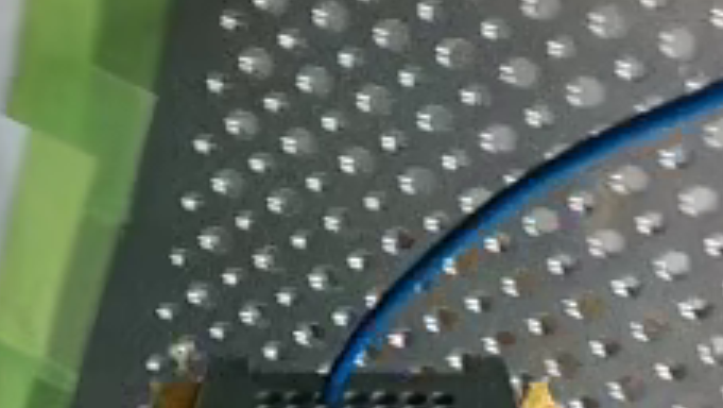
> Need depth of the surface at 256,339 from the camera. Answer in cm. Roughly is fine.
32
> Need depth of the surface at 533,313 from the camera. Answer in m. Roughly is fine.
0.30
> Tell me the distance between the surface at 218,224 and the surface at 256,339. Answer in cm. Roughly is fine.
4
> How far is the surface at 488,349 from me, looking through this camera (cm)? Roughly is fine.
30
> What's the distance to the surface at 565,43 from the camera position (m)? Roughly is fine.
0.28
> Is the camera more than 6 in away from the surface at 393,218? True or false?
True
